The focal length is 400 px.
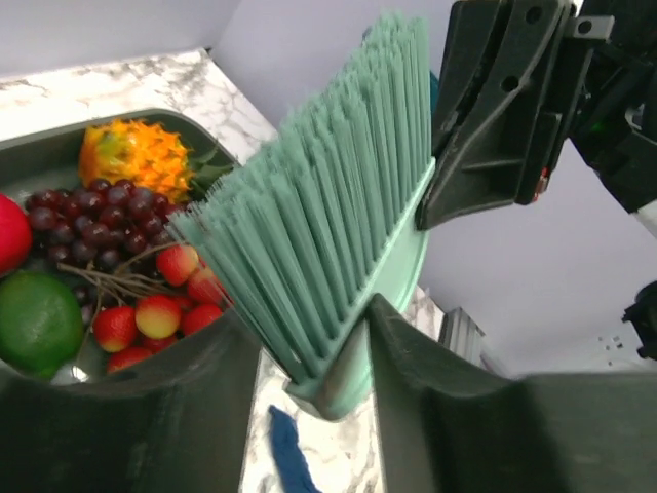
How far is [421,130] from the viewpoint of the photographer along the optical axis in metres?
0.168

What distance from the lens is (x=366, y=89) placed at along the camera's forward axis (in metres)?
0.131

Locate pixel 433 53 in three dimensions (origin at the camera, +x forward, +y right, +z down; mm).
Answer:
(658, 169, -325)

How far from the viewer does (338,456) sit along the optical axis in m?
0.492

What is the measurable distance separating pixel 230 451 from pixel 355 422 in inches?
18.67

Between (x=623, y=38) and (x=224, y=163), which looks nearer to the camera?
(x=623, y=38)

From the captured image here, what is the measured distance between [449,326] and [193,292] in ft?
2.077

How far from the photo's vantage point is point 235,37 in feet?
2.471

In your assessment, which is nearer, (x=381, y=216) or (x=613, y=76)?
(x=381, y=216)

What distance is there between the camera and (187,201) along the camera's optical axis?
1.540ft

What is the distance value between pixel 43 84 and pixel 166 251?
0.295 metres

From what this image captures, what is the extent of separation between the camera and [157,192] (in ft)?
1.313

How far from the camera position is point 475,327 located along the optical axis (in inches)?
35.51

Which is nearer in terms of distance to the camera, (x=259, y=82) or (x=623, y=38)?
(x=623, y=38)

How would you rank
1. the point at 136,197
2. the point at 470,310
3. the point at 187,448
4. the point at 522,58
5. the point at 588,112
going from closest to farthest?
1. the point at 187,448
2. the point at 522,58
3. the point at 588,112
4. the point at 136,197
5. the point at 470,310

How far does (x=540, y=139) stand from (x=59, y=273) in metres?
0.392

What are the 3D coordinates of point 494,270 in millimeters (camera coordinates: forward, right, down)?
(821, 334, 39)

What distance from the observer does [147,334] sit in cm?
34.2

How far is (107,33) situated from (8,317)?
412 millimetres

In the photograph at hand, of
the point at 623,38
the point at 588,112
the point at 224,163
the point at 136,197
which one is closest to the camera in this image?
the point at 623,38

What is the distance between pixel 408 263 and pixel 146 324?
0.251m

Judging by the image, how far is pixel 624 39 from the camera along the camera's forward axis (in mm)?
240

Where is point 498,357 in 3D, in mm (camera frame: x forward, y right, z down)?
(914, 382, 243)
